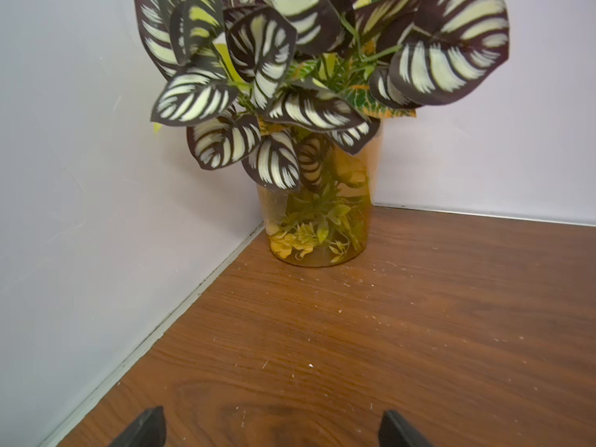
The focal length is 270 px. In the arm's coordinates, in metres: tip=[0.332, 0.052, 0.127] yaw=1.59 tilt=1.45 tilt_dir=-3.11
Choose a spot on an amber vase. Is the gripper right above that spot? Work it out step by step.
Amber vase: pixel (315, 217)
Going straight down, the gripper lands: below the image
Gap right in the image ≈ 0.055 m
Gap up in the image ≈ 0.248 m
Image right, in the arm's axes = (cos(yaw), sin(yaw)) = (cos(1.59), sin(1.59)) = (-0.019, 1.000)
Image up, in the arm's axes = (-sin(yaw), cos(yaw)) = (-1.000, -0.019)
Move = gap right * image right + gap up * image up = 0.055 * (-0.019, 1.000) + 0.248 * (-1.000, -0.019) = (-0.249, 0.050) m
New position = tip + move = (0.332, 0.052) + (-0.249, 0.050) = (0.083, 0.102) m
Length of the move = sqrt((-0.249)^2 + 0.050^2) = 0.254 m
Lined up (within 0.02 m)? 0.254 >= 0.02, so no
